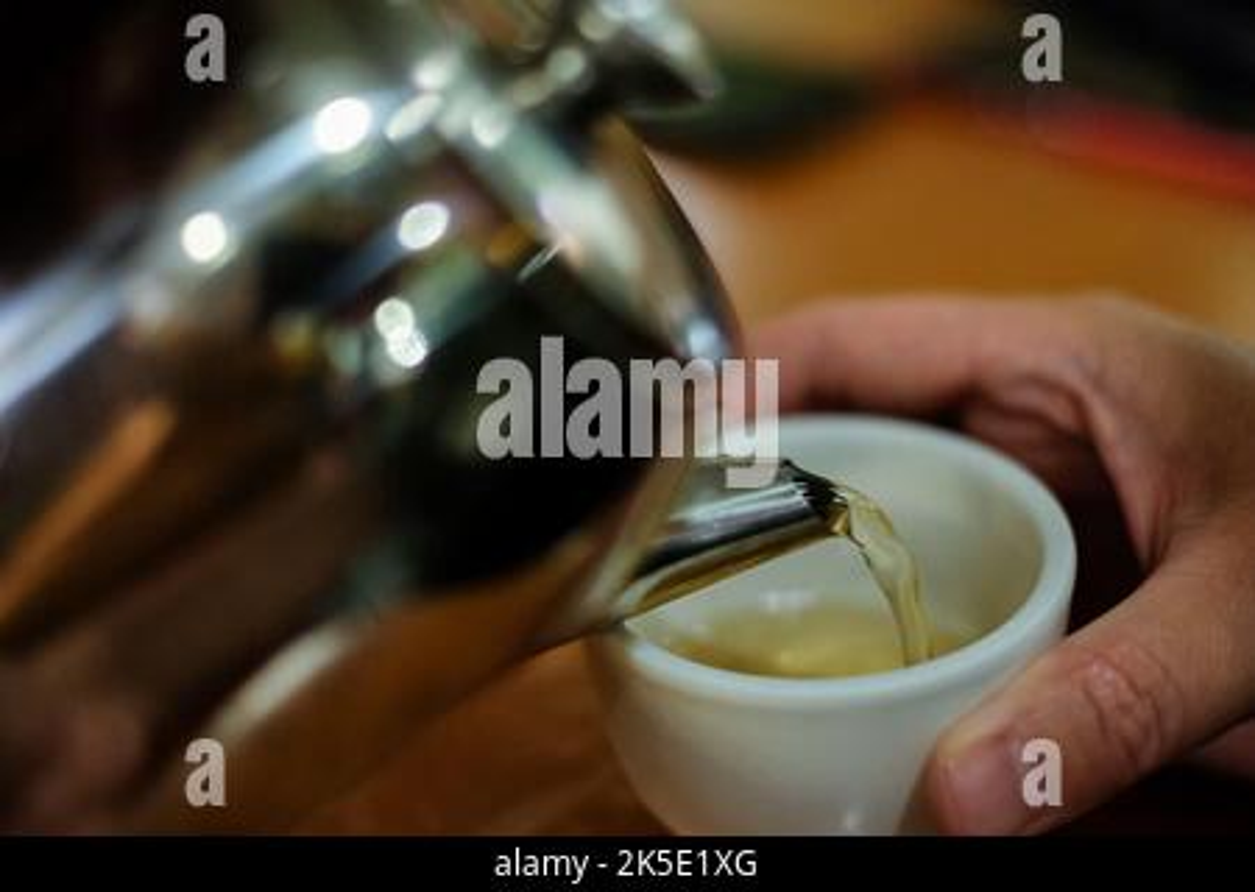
Taking 80 centimetres as the threshold, is the white ceramic cup seen at column 846, row 717 beyond it from the camera?
=> no
what is distance of the teapot spout seen at column 732, row 531 to the camera
A rough figure will do. Spell it out.
=> thirty-nine centimetres
What's the camera depth reading for the cup rim seen at column 910, row 675? A rough figure will do. Spell it out.
=> thirty-eight centimetres
